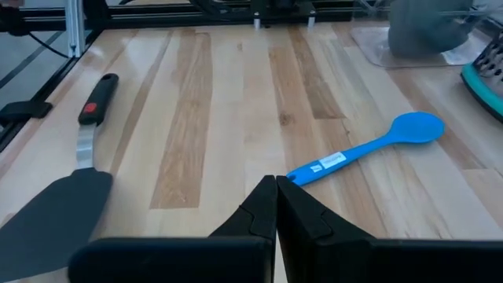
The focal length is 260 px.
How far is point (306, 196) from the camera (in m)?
0.08
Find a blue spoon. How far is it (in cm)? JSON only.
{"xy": [418, 126], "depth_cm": 28.6}
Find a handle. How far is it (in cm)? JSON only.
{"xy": [91, 116], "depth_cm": 28.5}
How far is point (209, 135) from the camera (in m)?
0.30
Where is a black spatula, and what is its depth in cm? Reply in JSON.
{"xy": [48, 230], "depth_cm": 19.2}
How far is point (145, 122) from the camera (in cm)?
31.8
